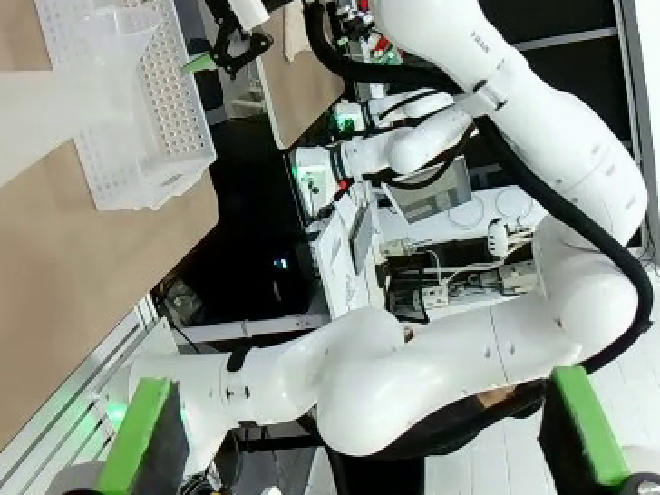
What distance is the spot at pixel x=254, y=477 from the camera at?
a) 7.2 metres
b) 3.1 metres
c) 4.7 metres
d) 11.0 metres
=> b) 3.1 metres
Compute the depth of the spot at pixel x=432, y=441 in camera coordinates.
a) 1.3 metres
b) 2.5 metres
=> b) 2.5 metres
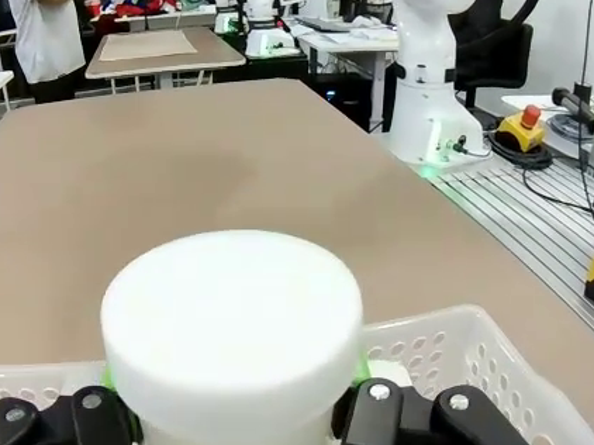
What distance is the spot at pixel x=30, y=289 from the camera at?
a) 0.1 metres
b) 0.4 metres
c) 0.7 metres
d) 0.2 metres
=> b) 0.4 metres
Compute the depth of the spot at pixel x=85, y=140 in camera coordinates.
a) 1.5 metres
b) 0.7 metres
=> b) 0.7 metres
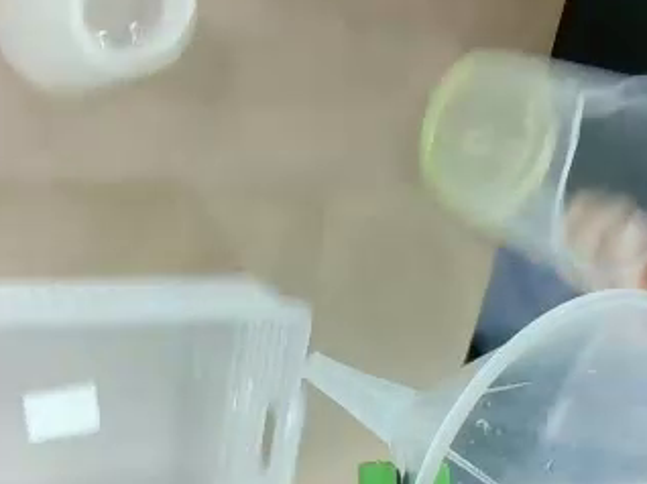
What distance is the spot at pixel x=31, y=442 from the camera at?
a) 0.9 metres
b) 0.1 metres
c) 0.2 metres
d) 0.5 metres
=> d) 0.5 metres
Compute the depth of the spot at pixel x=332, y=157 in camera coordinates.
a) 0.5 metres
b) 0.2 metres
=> a) 0.5 metres
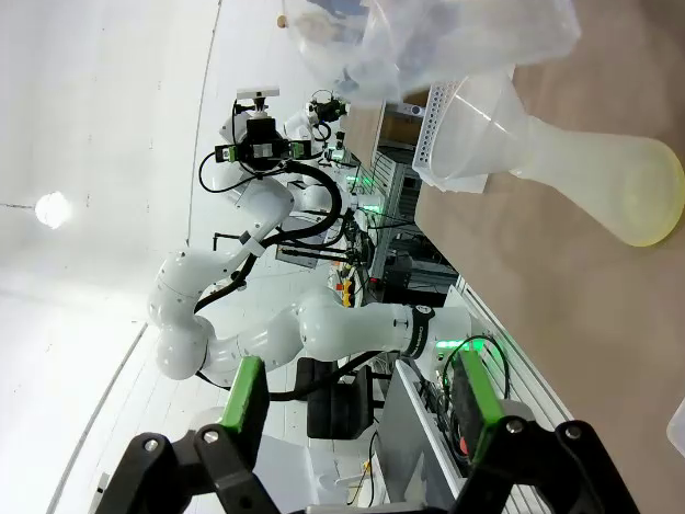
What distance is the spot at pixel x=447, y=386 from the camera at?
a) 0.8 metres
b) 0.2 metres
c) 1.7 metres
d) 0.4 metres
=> a) 0.8 metres
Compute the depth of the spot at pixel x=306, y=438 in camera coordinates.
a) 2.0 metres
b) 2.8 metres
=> b) 2.8 metres
